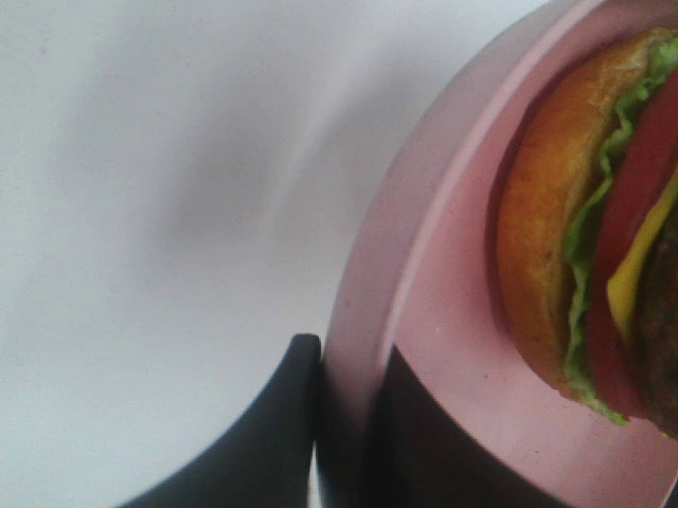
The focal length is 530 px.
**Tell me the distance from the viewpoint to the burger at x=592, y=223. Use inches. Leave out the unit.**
4.7

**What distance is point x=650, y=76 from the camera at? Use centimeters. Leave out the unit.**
12.1

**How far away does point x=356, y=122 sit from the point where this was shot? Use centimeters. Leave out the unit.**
23.2

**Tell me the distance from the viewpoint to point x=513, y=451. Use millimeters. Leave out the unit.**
160

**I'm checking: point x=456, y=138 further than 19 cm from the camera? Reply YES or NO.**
NO

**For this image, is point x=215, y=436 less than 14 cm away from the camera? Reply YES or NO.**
NO

